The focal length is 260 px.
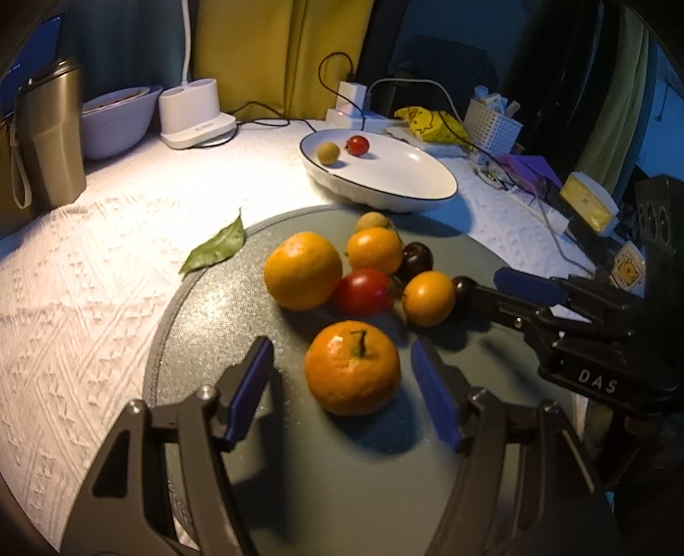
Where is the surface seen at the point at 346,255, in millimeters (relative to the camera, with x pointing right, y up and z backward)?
(4, 14, -189)

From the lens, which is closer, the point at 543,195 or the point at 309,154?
the point at 309,154

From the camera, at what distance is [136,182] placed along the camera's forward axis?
0.20 meters

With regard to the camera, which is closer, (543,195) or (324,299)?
(324,299)

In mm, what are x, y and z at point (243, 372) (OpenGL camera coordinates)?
(-35, -35, -86)

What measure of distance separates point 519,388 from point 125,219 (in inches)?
13.40

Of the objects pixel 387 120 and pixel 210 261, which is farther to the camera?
pixel 387 120

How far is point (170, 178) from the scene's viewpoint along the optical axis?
8.57 inches

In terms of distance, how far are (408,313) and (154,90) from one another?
42.4 cm

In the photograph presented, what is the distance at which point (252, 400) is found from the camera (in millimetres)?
84

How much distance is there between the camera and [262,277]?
16.2 centimetres

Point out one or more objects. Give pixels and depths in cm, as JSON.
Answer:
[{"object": "stemmed mandarin", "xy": [352, 368], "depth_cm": 10.0}, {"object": "grey mat", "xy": [205, 317], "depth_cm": 13.5}]

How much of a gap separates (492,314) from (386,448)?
0.315ft

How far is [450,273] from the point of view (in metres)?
0.20

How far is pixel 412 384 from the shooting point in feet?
0.44

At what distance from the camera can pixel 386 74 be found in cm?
41.9

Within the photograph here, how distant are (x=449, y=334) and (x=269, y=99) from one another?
1.416 ft

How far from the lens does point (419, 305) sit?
0.14 meters
